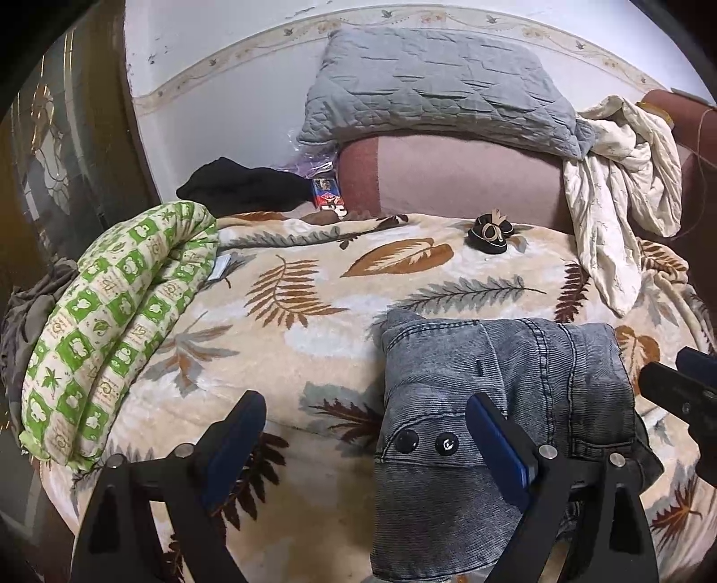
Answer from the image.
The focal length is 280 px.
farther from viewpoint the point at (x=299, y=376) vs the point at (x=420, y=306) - the point at (x=420, y=306)
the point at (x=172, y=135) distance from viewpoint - 28.4 inches
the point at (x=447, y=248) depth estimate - 16.6 inches
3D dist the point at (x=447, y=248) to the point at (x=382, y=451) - 14.0 inches
